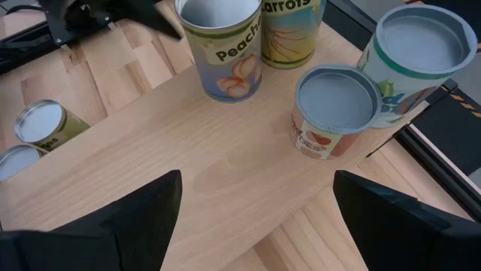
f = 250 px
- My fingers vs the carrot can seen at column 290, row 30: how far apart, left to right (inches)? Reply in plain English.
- The sideways correction needed to align the end effector with the carrot can seen at column 290, row 30 is 1.5 in right.
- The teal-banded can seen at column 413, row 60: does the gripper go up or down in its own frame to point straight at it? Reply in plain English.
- In the gripper frame, pointing straight at the teal-banded can seen at column 413, row 60 requires the gripper to move up.
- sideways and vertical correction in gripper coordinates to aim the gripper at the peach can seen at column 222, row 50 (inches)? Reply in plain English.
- To line the gripper up with the peach can seen at column 222, row 50 in its own frame, it should move 0.9 in left and 2.1 in up.
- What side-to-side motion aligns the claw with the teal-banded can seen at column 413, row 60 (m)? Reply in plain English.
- For the fingers to line up with the teal-banded can seen at column 413, row 60, the hand should shift 0.117 m right.
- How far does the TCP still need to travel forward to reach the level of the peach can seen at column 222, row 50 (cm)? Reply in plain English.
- The axial distance from the jaws to the peach can seen at column 222, row 50 is 10.6 cm.
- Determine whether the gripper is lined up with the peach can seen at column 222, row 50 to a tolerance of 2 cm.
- No
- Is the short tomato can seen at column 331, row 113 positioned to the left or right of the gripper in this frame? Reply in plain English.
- From the hand's current position, the short tomato can seen at column 331, row 113 is to the right.
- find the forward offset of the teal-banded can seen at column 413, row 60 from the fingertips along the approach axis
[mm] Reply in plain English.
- Along where the gripper points, the separation between its tips and the teal-banded can seen at column 413, row 60 is 88 mm.
